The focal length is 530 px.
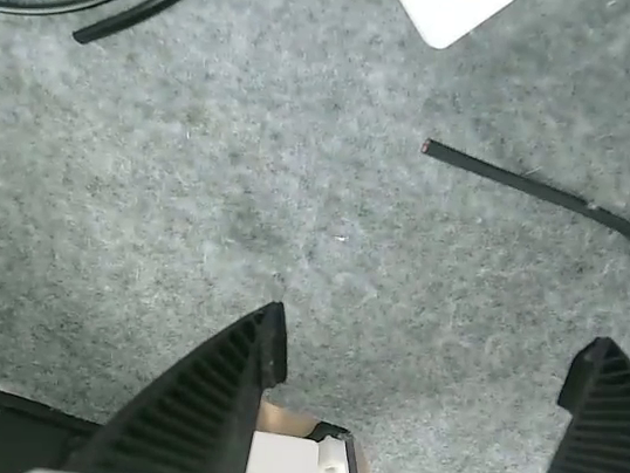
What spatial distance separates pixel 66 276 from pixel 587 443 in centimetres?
21.2

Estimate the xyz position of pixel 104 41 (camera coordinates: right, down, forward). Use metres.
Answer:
(-0.073, -0.068, 0.187)

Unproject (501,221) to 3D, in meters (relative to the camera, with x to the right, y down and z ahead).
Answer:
(0.075, -0.006, 0.211)

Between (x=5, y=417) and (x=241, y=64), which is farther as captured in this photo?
(x=5, y=417)

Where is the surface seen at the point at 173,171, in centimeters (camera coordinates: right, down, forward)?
(-5.5, -2.5, 20.8)

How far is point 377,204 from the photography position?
21.0 centimetres

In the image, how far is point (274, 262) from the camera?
0.22 metres

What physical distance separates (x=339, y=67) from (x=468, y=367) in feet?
0.49

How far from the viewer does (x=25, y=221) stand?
221 mm

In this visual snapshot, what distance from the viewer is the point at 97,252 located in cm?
22.6

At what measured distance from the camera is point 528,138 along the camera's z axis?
0.638ft

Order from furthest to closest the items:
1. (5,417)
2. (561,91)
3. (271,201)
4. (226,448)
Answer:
(5,417) → (271,201) → (561,91) → (226,448)

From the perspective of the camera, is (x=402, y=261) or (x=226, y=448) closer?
(x=226, y=448)

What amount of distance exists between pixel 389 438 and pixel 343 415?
0.03 m

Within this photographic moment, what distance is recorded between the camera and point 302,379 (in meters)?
0.25

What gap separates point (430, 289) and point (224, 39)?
0.424ft

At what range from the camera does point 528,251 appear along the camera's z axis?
21.6 centimetres

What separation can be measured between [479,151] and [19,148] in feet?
0.57

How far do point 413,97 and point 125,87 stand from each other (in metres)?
0.10

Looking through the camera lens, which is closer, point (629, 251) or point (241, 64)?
point (241, 64)

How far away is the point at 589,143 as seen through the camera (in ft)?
0.64

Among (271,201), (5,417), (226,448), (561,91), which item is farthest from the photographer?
(5,417)

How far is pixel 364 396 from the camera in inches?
10.08
